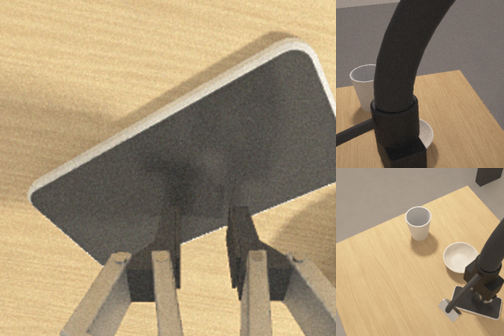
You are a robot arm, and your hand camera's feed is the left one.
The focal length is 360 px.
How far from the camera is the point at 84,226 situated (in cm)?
18.6

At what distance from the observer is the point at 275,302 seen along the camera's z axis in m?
0.227

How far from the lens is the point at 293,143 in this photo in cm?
14.9

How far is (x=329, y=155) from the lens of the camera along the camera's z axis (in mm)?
151

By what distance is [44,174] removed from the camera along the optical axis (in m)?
0.178

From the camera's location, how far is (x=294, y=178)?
159 mm

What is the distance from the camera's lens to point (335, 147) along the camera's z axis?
0.148 meters

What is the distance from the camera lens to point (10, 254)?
21.5cm
